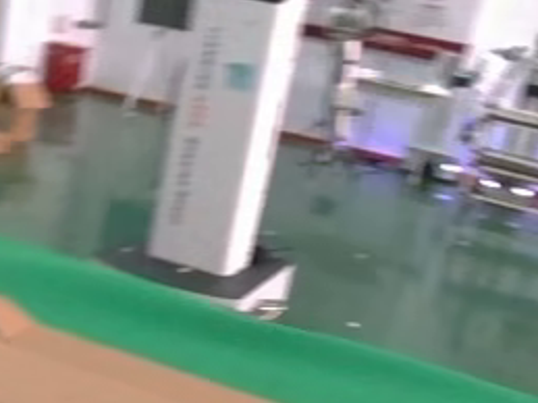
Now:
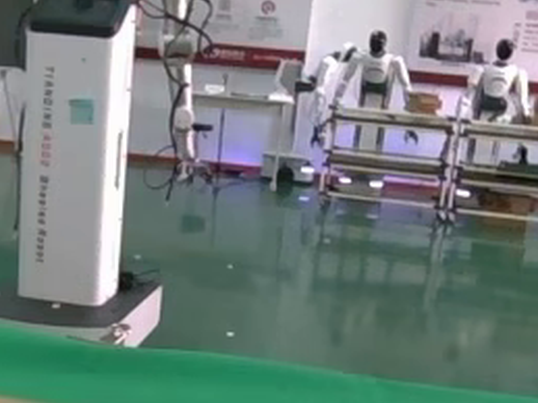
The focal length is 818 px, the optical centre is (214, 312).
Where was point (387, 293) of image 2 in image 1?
[517, 307]
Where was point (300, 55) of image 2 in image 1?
[461, 48]
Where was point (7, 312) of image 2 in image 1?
[138, 269]
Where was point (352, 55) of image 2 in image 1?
[521, 54]
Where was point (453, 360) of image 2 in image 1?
out of view
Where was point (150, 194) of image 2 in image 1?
[294, 170]
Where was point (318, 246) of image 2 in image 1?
[452, 248]
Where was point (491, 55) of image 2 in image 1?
out of view
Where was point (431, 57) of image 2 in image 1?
out of view
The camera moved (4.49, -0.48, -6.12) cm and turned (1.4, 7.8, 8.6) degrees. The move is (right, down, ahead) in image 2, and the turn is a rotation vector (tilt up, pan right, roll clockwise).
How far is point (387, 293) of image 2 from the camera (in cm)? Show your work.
Same point in image 1: (517, 307)
Lens distortion: small
With the camera's turn undone = (517, 307) rotated by (-1.4, -7.8, -8.6) degrees = (394, 291)
Disparity in x = 394 - 387 = 7 px, too small to triangulate
Depth ≈ 405.0 cm
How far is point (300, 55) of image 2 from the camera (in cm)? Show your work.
Same point in image 1: (461, 48)
Lens distortion: small
With the camera's turn undone = (461, 48) rotated by (-1.4, -7.8, -8.6) degrees = (304, 52)
Disparity in x = 304 - 300 = 4 px, too small to triangulate
Depth ≈ 627.8 cm
